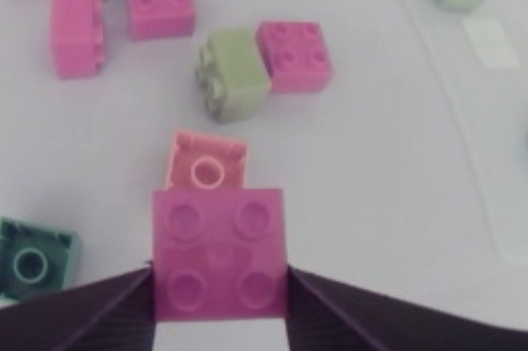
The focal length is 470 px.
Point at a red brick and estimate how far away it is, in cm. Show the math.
Pixel: (218, 251)
Edges: (219, 187), (219, 319)
Apparent size = 319 − 187 = 132 px
True size ≈ 2.9 cm
Depth = focal length × true size / apparent size = 470 × 2.9 / 132 = 10.3 cm
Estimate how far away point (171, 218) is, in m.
0.10
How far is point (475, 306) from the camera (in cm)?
20.6
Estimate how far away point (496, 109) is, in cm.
25.6
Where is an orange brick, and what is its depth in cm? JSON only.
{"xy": [204, 163], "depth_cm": 18.9}
